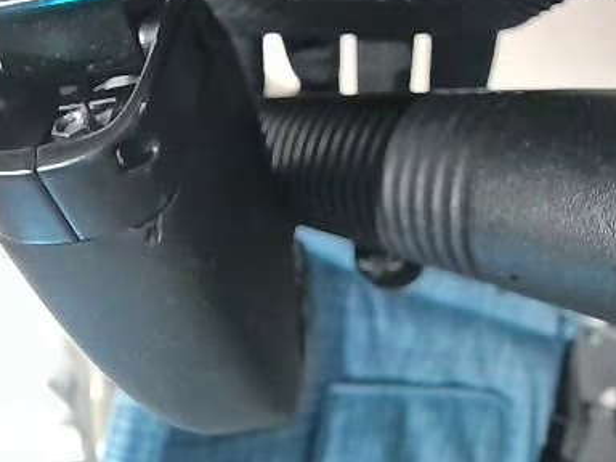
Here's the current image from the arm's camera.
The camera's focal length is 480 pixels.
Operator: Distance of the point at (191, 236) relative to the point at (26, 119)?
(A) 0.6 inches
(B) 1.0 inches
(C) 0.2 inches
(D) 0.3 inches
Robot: B
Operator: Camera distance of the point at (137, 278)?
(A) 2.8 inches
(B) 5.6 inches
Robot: A
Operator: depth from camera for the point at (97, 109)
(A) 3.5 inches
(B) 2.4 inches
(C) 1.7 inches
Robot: B
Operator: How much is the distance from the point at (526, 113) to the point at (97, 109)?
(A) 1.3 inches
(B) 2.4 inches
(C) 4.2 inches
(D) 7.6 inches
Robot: B
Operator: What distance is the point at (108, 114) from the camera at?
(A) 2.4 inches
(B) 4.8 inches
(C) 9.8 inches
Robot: A
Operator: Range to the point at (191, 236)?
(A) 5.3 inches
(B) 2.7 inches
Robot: B
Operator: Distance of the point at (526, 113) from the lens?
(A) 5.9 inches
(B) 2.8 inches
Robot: B
